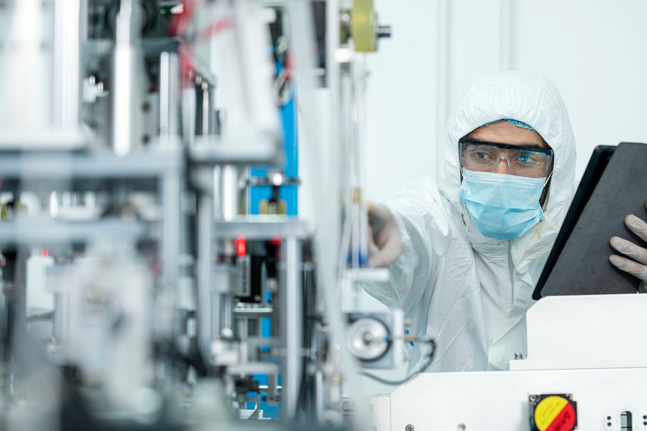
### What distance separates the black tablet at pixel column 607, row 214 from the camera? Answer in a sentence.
The black tablet at pixel column 607, row 214 sits 1.338 meters from the camera.

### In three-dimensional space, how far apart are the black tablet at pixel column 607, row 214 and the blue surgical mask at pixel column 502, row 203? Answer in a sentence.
Taking depth into account, the black tablet at pixel column 607, row 214 and the blue surgical mask at pixel column 502, row 203 are 0.207 meters apart.

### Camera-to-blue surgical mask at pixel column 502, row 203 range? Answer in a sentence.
Along the camera's viewing axis, the blue surgical mask at pixel column 502, row 203 is 1.489 meters out.

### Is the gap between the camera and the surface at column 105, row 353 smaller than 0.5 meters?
No.

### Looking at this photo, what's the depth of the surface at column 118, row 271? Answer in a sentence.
The surface at column 118, row 271 appears at a camera distance of 0.931 meters.

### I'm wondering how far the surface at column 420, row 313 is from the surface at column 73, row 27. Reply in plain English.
Straight-line distance, the surface at column 73, row 27 to the surface at column 420, row 313: 0.910 meters.

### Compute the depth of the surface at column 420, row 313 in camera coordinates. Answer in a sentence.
The estimated depth of the surface at column 420, row 313 from the camera is 1.674 meters.

